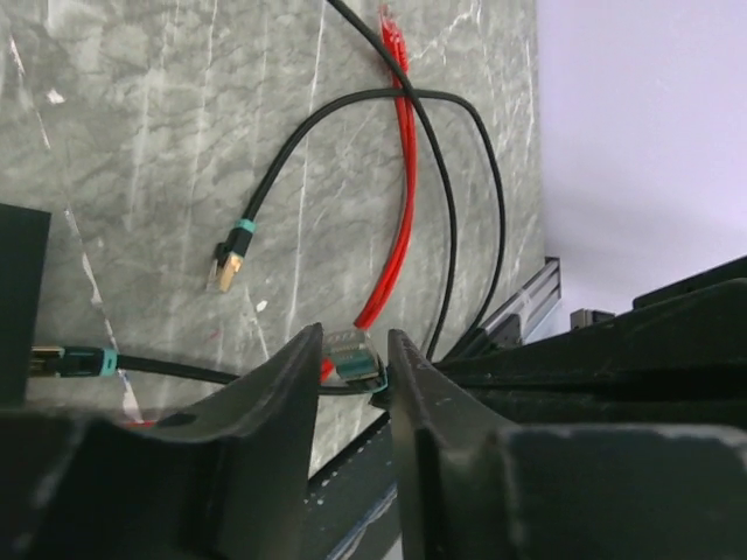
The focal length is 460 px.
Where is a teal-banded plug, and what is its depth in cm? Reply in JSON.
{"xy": [50, 361], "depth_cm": 17.6}
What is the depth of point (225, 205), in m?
0.250
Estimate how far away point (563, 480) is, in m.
0.031
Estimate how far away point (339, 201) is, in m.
0.321
